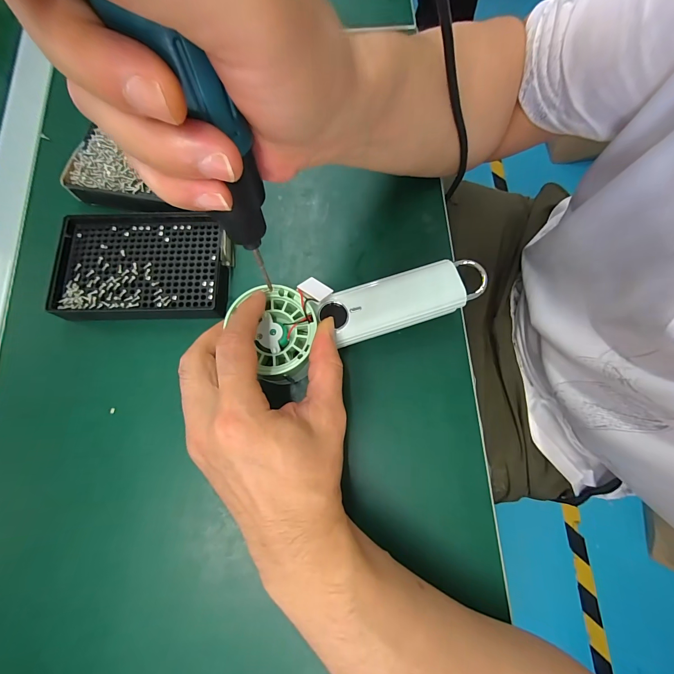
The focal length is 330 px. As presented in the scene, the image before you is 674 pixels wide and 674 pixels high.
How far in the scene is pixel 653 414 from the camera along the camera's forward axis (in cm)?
23.9

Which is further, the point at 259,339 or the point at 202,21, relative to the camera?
the point at 259,339

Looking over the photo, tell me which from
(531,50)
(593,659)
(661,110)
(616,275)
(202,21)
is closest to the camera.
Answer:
(202,21)

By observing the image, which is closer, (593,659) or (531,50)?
(531,50)

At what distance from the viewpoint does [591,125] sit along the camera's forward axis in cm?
24.4

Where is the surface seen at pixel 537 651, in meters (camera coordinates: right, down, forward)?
(0.118, 0.185, 0.192)

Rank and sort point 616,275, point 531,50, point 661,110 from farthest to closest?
point 616,275 > point 531,50 > point 661,110

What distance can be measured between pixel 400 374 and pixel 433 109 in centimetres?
18.6

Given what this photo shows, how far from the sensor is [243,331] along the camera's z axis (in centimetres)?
18.8

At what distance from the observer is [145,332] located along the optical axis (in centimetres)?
28.0

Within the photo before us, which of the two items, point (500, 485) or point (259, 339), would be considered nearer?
point (259, 339)

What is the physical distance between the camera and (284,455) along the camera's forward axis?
0.167 metres

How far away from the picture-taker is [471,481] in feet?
0.816

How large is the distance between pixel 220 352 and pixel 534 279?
343mm

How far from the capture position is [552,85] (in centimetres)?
23.6

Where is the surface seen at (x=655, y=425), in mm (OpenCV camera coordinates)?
(228, 63, 233)

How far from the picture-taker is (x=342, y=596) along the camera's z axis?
161 mm

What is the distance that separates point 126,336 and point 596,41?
393mm

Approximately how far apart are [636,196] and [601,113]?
0.064 m

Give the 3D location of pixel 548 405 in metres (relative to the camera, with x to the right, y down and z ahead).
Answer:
(0.250, 0.081, 0.385)

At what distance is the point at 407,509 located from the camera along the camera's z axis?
0.242m

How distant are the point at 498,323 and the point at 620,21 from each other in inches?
10.74

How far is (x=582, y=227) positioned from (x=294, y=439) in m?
0.307
